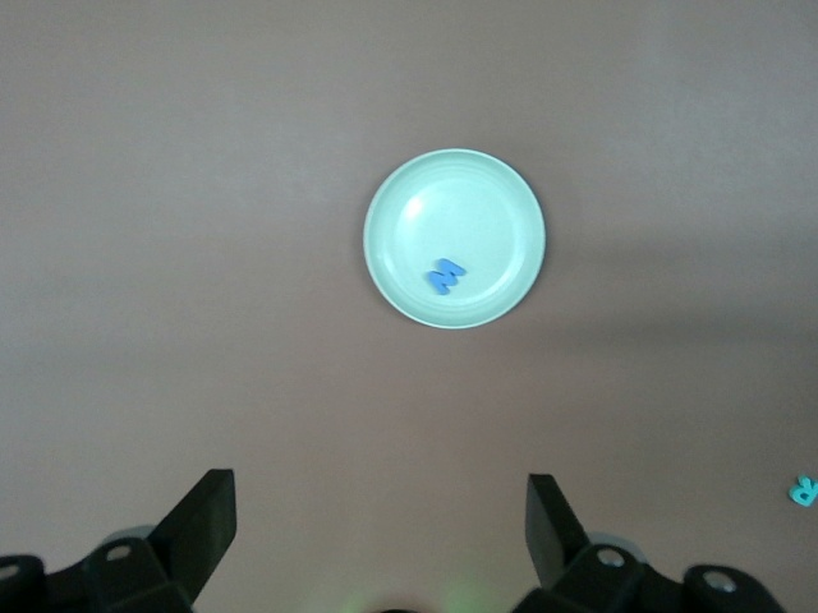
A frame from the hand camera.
> How far does the TCP still need to travel forward to reach the level of the plate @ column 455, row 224?
[A] 41.6 centimeters
[B] 84.0 centimeters
[C] 59.1 centimeters
A
> From the wrist camera, does the plate show up left or right of the gripper?
[A] right
[B] left
A
> The plate: does the gripper go up or down in its camera picture to point straight at it?
[A] up
[B] down
A
